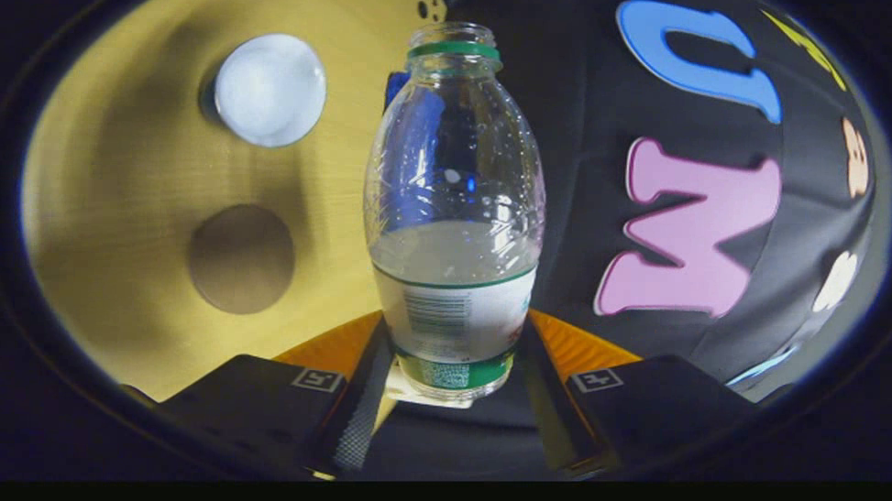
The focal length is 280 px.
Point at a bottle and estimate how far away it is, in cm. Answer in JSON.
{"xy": [452, 175], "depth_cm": 8.2}
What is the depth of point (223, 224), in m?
0.133
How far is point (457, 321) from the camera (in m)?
0.094
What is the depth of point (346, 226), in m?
0.289
